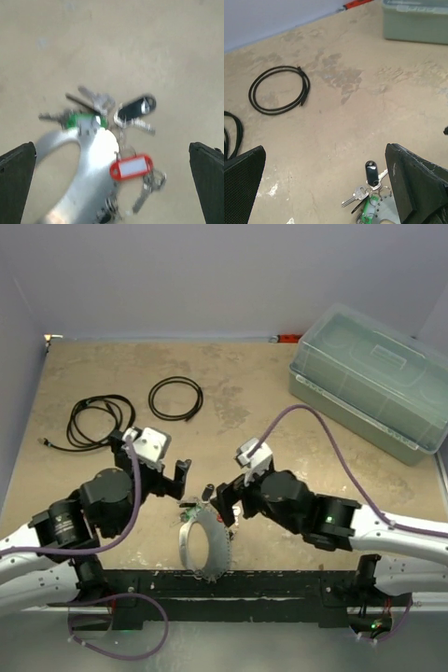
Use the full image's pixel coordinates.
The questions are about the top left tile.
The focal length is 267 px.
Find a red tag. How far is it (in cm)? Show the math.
Location: (131, 166)
Endpoints: (109, 172), (152, 162)
Apparent size = sqrt((152 - 109)^2 + (172 - 162)^2) = 44 px
True size: about 5.0 cm
Distance from the camera = focal length * true size / apparent size = 267 * 5.0 / 44 = 30.3 cm
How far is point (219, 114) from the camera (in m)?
0.308
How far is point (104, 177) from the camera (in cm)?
30.0
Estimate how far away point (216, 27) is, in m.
0.349
